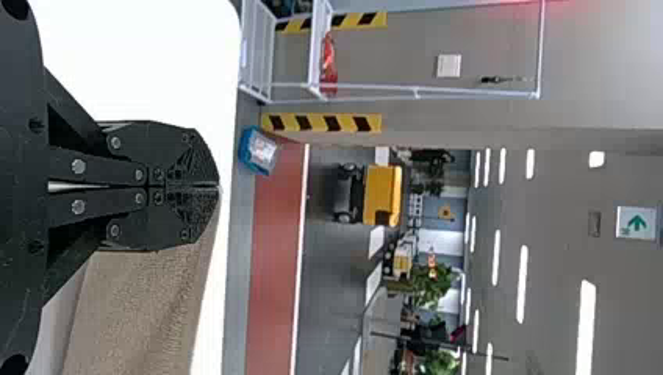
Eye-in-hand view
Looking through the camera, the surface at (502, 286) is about 7.07 m away.
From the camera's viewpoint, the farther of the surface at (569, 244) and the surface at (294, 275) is the surface at (569, 244).
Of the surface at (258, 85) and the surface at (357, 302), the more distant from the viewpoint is the surface at (357, 302).
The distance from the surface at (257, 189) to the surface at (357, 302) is 4.14 m.
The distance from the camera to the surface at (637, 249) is 2.64 m.
